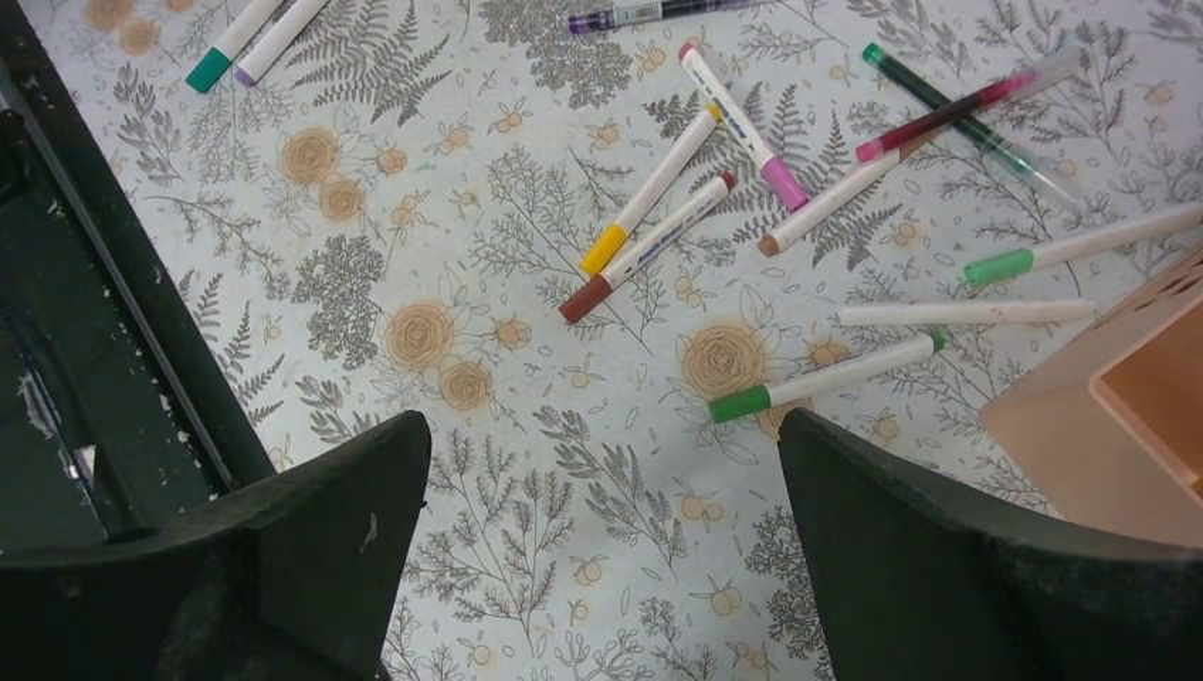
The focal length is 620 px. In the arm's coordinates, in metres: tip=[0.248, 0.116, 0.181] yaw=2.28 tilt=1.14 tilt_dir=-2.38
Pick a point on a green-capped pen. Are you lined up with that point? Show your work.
Green-capped pen: at (1041, 178)
Where the gripper would land if it went straight down: (648, 471)
Offset right in the image ≈ 0.217 m
Offset up in the image ≈ 0.152 m
Image right, in the arm's axes = (cos(yaw), sin(yaw)) = (cos(2.28), sin(2.28)) = (-0.651, 0.759)
Image up, in the arm's axes = (-sin(yaw), cos(yaw)) = (-0.759, -0.651)
Move = offset right · image right + offset up · image up = 0.217 · (-0.651, 0.759) + 0.152 · (-0.759, -0.651) = (-0.257, 0.066) m
Goal = tip + move = (0.248, 0.116) + (-0.257, 0.066) = (-0.009, 0.182) m
Distance to move = √((-0.257)² + 0.066²) = 0.265 m
Lined up (within 0.02 m)? 0.265 ≥ 0.02, so no
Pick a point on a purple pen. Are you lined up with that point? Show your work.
Purple pen: at (578, 27)
Where the gripper would land if it went straight down: (648, 471)
Offset right in the image ≈ -0.037 m
Offset up in the image ≈ 0.276 m
Image right, in the arm's axes = (cos(yaw), sin(yaw)) = (cos(2.28), sin(2.28)) = (-0.651, 0.759)
Image up, in the arm's axes = (-sin(yaw), cos(yaw)) = (-0.759, -0.651)
Move = offset right · image right + offset up · image up = -0.037 · (-0.651, 0.759) + 0.276 · (-0.759, -0.651) = (-0.185, -0.208) m
Goal = tip + move = (0.248, 0.116) + (-0.185, -0.208) = (0.063, -0.092) m
Distance to move = √((-0.185)² + (-0.208)²) = 0.278 m
Lined up (within 0.02 m)? 0.278 ≥ 0.02, so no
